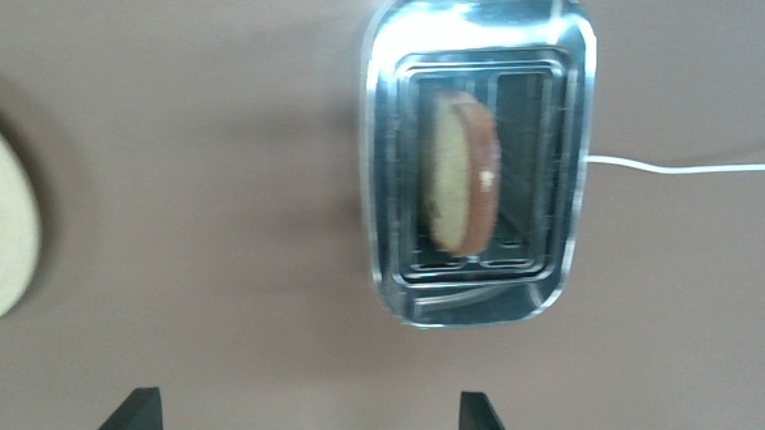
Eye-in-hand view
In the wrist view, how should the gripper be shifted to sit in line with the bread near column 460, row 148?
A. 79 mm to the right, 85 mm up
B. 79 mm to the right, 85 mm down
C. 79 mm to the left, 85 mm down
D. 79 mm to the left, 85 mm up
A.

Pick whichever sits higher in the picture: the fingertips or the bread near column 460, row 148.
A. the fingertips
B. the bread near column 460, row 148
B.

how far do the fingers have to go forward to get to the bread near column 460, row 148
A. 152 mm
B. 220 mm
A.

